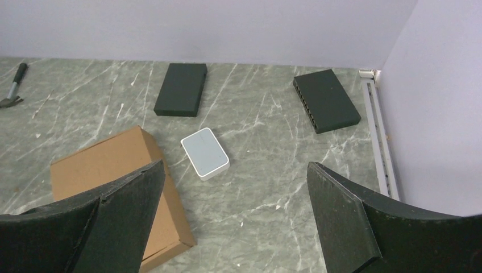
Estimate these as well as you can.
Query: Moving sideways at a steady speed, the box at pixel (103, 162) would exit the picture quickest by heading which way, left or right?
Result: Left
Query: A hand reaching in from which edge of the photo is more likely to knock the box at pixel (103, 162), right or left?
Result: Left
